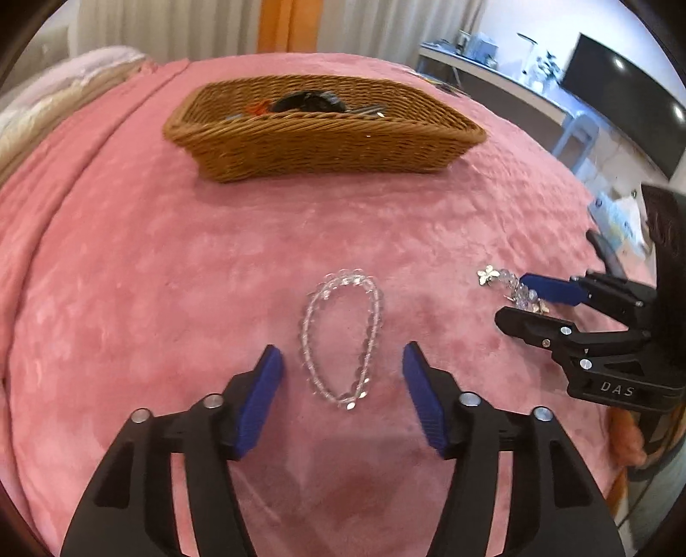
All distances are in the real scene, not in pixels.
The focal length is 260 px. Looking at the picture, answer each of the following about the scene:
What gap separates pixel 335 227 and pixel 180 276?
10.3cm

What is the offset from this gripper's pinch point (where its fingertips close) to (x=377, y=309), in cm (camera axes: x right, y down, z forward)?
(1.9, -2.1, 0.9)

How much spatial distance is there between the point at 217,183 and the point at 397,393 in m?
0.198

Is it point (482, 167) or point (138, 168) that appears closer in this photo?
point (138, 168)

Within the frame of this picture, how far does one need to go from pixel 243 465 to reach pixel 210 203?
0.557 ft

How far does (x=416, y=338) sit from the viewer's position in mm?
132

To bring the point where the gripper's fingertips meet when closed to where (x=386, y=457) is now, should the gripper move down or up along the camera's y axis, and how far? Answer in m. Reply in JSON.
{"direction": "down", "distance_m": 0.040}

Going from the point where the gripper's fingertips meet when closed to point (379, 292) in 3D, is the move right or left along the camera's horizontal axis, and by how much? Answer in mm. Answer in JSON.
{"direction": "right", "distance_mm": 21}

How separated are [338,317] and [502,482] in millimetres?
128

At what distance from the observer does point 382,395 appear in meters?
0.113

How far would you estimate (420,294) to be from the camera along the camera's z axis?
15.0cm

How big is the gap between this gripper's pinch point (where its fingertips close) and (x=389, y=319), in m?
0.030

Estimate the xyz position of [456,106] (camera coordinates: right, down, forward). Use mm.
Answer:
(293, -456, 521)

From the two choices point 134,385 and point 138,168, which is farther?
point 138,168

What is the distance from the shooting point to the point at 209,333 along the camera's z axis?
117mm

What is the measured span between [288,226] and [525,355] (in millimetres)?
176

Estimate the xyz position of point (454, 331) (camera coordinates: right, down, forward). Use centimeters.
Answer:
(6.3, 2.7, 13.8)

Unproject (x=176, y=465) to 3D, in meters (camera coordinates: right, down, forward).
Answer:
(-0.072, 0.078, 0.076)

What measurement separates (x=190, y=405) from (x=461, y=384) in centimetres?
13.2

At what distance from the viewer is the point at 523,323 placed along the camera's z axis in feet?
0.421

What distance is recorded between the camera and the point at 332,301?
0.139m

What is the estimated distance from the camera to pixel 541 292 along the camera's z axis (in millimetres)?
163

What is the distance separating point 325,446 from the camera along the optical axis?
96 millimetres

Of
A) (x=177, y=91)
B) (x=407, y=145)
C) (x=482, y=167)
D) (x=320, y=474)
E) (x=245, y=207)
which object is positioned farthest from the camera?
(x=177, y=91)

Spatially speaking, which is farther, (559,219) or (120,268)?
(559,219)

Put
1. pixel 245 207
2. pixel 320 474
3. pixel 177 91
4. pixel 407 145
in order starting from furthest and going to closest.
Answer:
1. pixel 177 91
2. pixel 407 145
3. pixel 245 207
4. pixel 320 474

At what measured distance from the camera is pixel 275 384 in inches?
3.98
